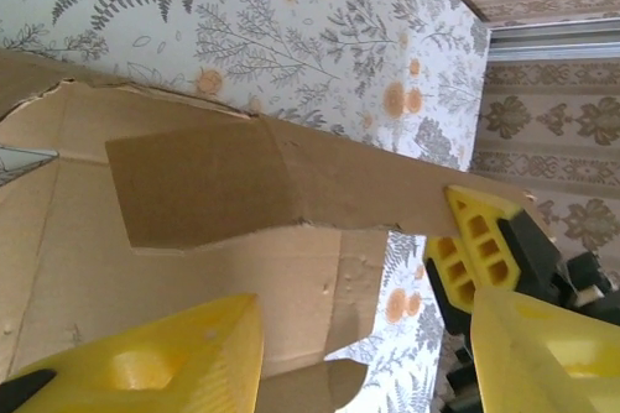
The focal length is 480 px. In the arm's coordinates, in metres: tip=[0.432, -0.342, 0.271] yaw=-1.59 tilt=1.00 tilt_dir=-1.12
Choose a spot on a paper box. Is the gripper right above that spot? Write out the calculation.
Paper box: at (233, 202)
Where the gripper would land: (160, 252)
Offset right in the picture: about 0.019 m
Offset up in the picture: about 0.011 m
Picture right, in the arm's axes = (cos(yaw), sin(yaw)) = (cos(-1.59), sin(-1.59)) = (-0.019, -1.000)
Picture up, in the arm's axes = (-sin(yaw), cos(yaw)) = (1.000, -0.019)
Move = offset right * picture right + offset up * picture up = 0.019 * (-0.019, -1.000) + 0.011 * (1.000, -0.019) = (0.011, -0.019) m
Goal = tip + move = (0.432, -0.342) + (0.011, -0.019) = (0.443, -0.361) m
Length of the move = sqrt(0.011^2 + (-0.019)^2) = 0.022 m
Lined up (within 0.02 m)? 0.022 >= 0.02, so no
